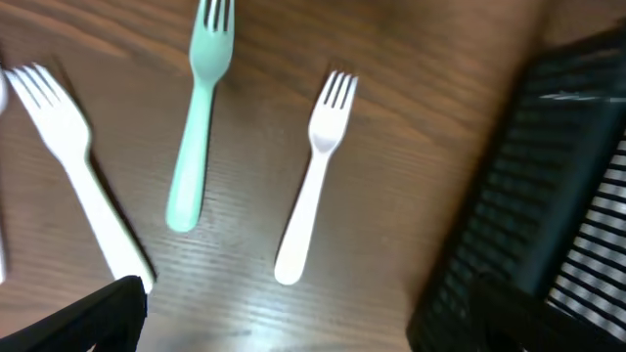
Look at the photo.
### Let me know if the white fork at (315,176) or the black container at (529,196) is nearer to the fingertips. Tell me briefly.
Closest is the white fork.

### What is the depth gap between the gripper fingertips and the mint fork at (196,127), along the approach direction only? Tell me briefly.
Roughly 13.1 centimetres ahead of the tips.

### Relative to where the hand is now, is the mint fork at (196,127) left or right? Tell me briefly.
Left, as far as I can tell.

